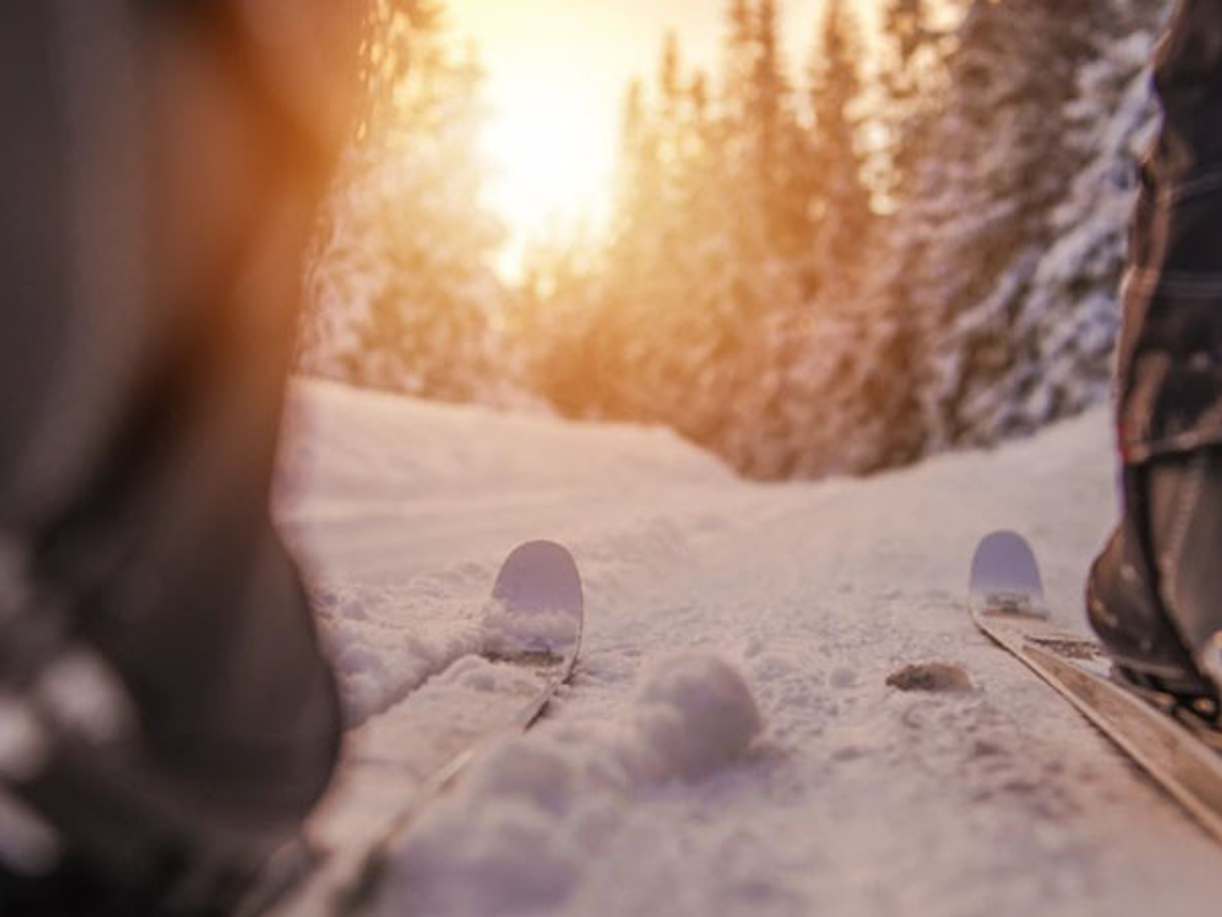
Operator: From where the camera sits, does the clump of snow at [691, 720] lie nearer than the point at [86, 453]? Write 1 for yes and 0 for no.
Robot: 0
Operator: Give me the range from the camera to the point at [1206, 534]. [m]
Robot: 0.376m
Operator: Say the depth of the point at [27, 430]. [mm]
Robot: 248mm
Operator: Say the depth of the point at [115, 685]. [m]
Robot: 0.256m
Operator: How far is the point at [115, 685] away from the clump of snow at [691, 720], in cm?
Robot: 19.4cm
